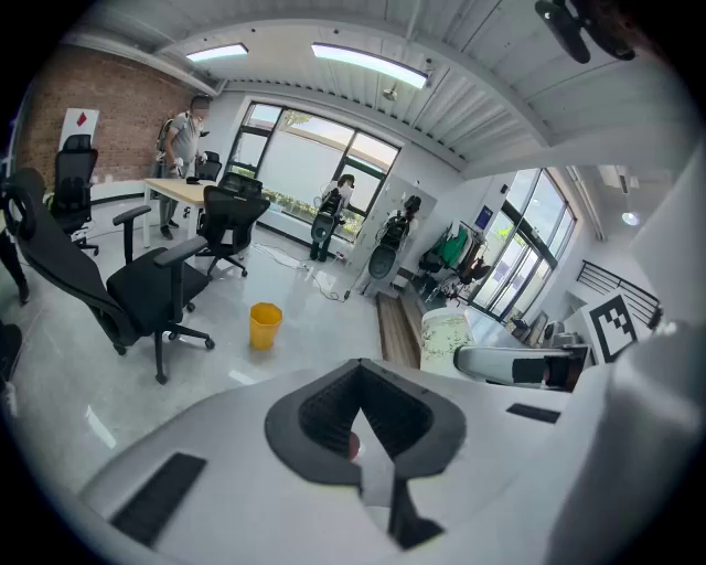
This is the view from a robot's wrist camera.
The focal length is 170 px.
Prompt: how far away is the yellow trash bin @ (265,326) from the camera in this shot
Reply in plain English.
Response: The camera is separated from the yellow trash bin @ (265,326) by 95 cm.

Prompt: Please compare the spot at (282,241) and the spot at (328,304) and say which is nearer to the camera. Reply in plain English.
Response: Of the spot at (282,241) and the spot at (328,304), nearest the camera position is the spot at (328,304).

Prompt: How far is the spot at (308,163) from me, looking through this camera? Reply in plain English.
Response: The z-distance from the camera to the spot at (308,163) is 293 cm.

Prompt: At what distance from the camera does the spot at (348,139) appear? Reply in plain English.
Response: From the look of it, the spot at (348,139) is 275 cm from the camera.

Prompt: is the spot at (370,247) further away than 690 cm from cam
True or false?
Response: False

